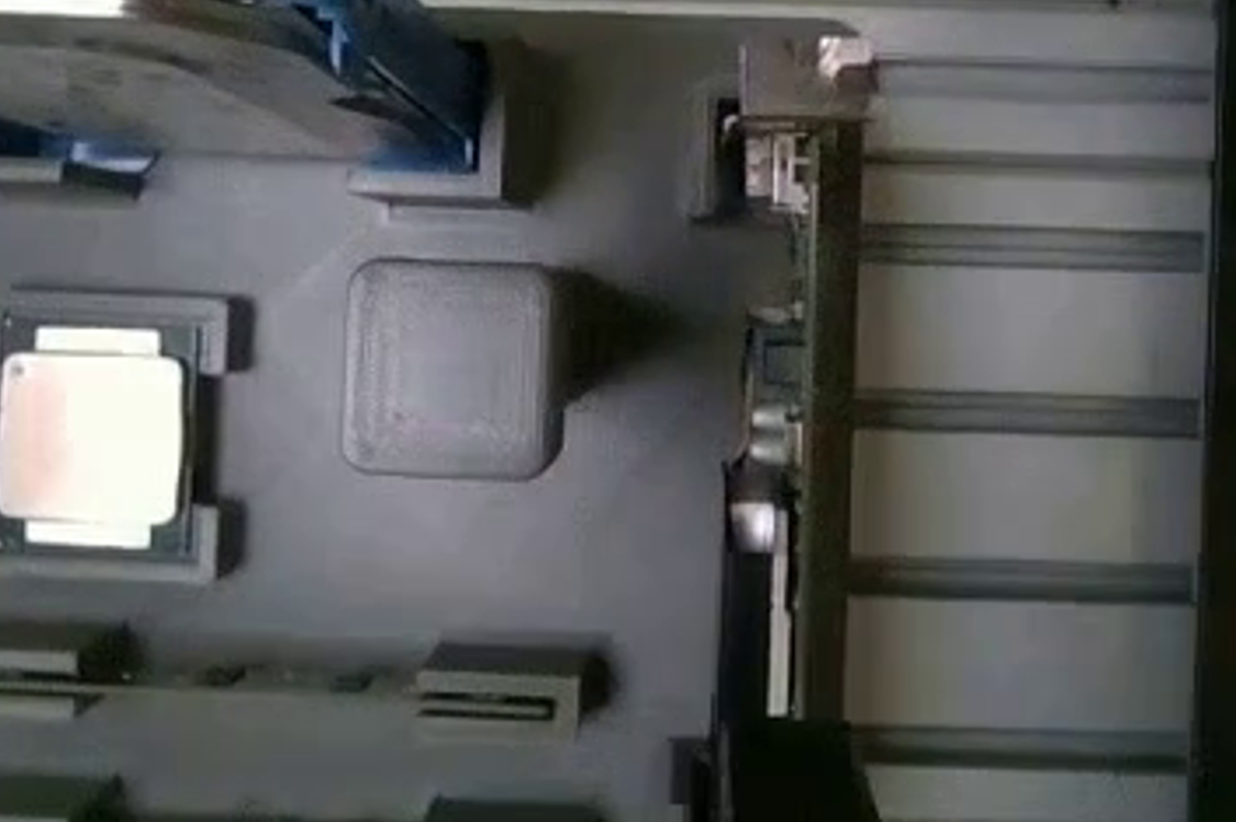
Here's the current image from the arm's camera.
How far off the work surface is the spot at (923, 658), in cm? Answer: 0.0
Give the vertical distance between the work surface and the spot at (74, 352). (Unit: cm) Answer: 2.0
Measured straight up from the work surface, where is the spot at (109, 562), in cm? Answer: 1.8
